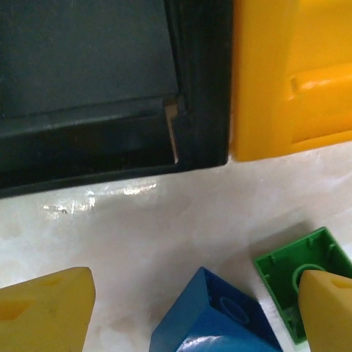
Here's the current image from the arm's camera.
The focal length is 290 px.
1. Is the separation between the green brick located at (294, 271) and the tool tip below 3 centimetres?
Nope
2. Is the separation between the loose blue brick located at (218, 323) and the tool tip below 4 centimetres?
Yep
